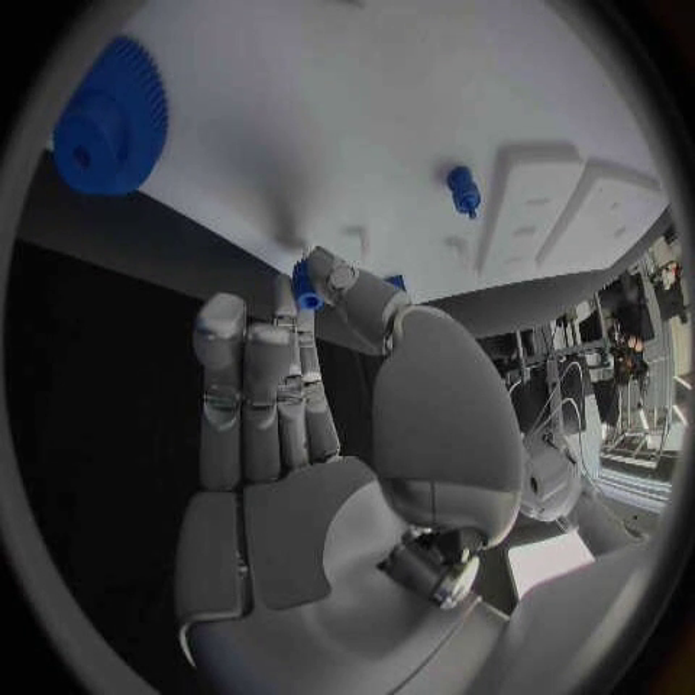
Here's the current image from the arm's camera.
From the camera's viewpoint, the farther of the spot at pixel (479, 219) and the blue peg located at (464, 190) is the spot at pixel (479, 219).
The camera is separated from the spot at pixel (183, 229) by 93 mm.
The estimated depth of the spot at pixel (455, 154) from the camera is 64 mm.
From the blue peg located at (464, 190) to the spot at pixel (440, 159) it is 16 mm.
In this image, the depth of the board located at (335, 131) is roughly 60 mm.
